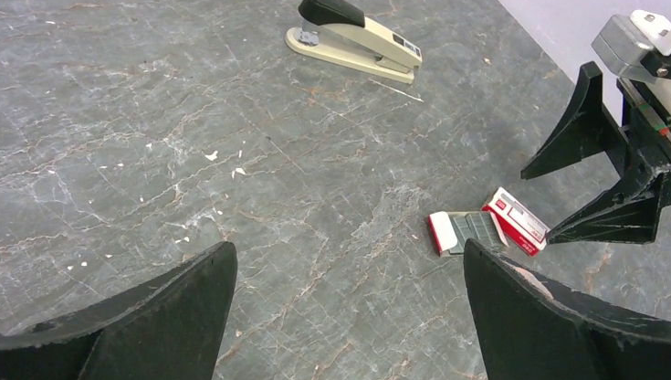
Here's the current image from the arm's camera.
- How far back from the lens is the point at <35, 199>? Measure in cm.
- Looks like 26.0 cm.
- the depth at the point at <241, 5>? Measure in cm.
- It's roughly 44.1 cm from the lens.
- So how far is the point at <241, 5> from the point at <35, 199>? Measure in cm.
- It's about 28.9 cm.
- From where the camera is, is the point at <299, 64> the more distant one compared to the point at <504, 268>? True or false?
- true
- Distance of the point at <666, 299> from the lens? Measure in cm.
- Close to 41.7 cm.
